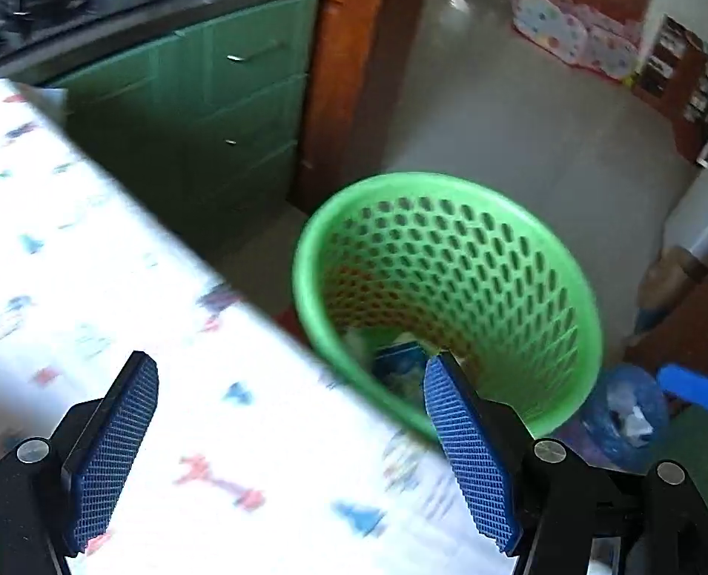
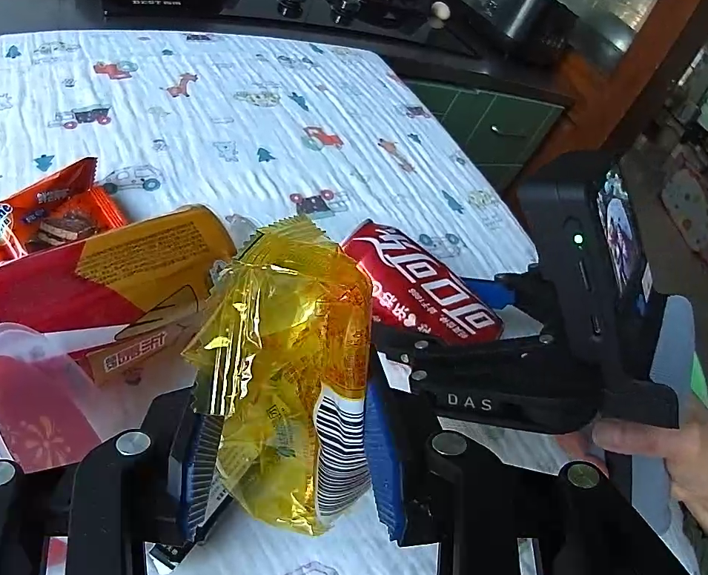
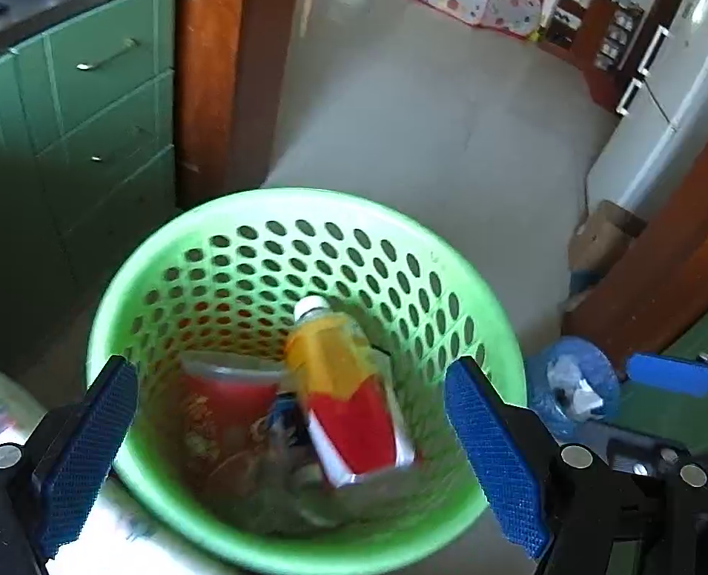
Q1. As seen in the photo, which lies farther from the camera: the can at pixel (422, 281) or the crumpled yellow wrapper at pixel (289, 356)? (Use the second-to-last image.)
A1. The can.

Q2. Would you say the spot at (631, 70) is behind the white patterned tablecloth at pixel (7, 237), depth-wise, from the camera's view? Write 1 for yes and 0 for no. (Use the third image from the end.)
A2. 1

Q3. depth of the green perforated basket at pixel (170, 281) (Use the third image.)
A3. Roughly 300 mm from the viewpoint.

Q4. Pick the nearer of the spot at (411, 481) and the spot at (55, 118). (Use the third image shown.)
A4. The spot at (411, 481) is in front.

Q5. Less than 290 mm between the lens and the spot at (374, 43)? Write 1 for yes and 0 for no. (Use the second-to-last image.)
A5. 0

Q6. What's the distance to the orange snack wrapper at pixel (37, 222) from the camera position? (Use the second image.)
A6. Estimated at 223 mm.

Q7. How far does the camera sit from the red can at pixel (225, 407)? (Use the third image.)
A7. The camera is 320 mm from the red can at pixel (225, 407).

